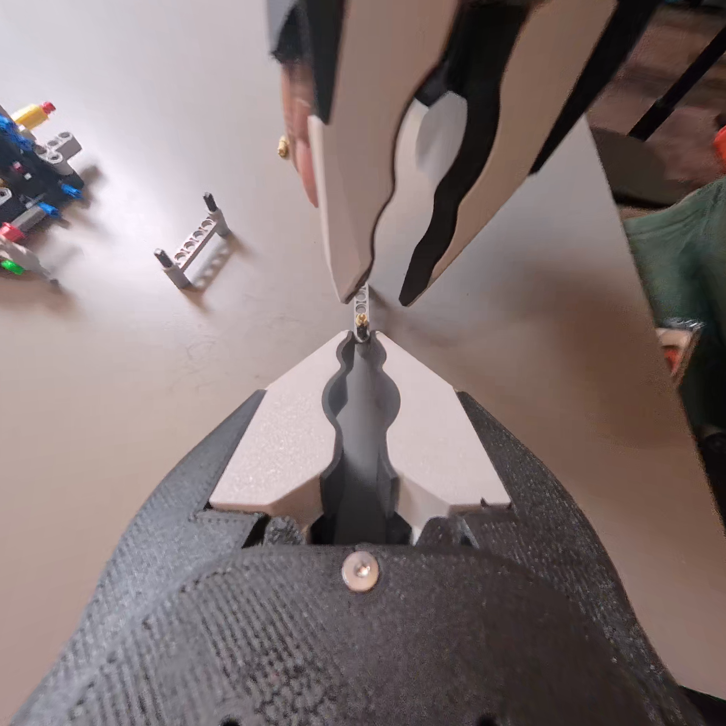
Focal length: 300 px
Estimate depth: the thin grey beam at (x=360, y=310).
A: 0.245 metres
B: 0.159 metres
B
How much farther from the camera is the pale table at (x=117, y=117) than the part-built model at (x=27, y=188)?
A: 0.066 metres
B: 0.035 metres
B
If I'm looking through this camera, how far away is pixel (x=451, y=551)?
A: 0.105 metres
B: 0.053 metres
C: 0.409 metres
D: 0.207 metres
B
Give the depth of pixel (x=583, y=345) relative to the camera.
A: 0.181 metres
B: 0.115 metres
A
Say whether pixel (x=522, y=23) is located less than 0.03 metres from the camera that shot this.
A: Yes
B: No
B
